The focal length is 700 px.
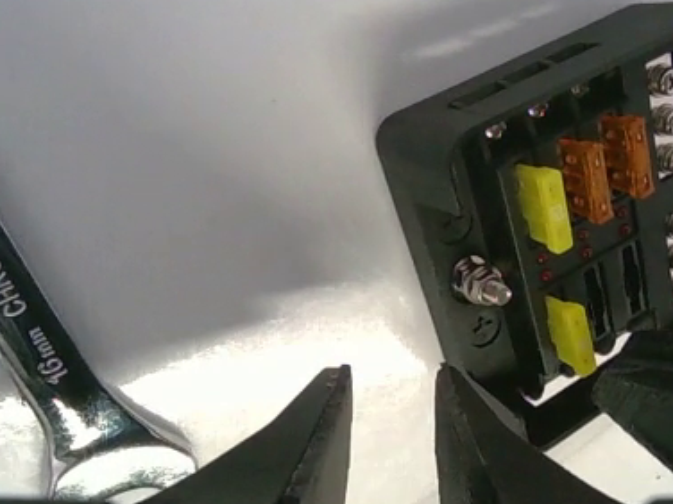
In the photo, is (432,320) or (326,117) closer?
(326,117)

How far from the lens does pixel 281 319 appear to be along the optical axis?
0.552 ft

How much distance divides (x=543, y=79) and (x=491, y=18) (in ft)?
0.088

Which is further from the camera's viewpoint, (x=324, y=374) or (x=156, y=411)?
(x=156, y=411)

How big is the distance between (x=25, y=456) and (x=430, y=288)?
0.325 ft

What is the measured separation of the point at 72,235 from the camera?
0.145m

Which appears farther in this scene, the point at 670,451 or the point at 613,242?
the point at 613,242

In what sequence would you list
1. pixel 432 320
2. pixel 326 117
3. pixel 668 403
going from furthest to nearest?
pixel 432 320, pixel 326 117, pixel 668 403

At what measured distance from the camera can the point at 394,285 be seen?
0.585 feet

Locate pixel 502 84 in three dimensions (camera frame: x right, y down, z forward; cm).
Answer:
(3.8, -3.8, 15.8)

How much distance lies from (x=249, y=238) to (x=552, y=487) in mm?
96

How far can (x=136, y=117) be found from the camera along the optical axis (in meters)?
0.143

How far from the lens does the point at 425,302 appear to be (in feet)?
0.602

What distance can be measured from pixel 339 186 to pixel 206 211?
1.22 inches

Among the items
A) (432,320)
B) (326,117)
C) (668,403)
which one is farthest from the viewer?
(432,320)

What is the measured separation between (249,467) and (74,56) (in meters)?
0.088

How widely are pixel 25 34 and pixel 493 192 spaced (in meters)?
0.096

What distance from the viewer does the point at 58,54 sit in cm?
13.5

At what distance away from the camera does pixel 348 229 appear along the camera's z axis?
169 mm

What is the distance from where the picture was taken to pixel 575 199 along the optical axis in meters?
0.159

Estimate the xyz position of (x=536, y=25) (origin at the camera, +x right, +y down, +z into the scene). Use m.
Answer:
(0.050, -0.056, 0.173)

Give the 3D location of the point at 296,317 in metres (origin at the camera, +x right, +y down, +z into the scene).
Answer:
(-0.009, 0.016, 0.170)

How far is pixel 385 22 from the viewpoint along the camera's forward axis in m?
0.158
